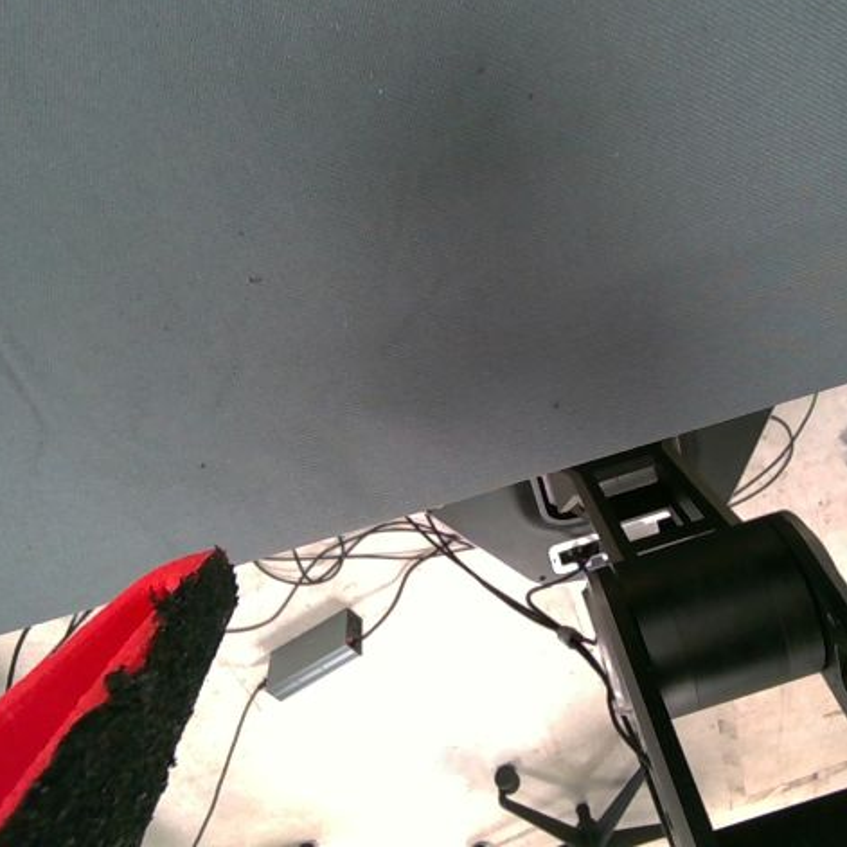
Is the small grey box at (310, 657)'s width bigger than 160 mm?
No.
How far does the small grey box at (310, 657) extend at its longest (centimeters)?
My estimate is 23.0 cm.
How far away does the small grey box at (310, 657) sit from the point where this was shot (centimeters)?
Its depth is about 139.7 cm.
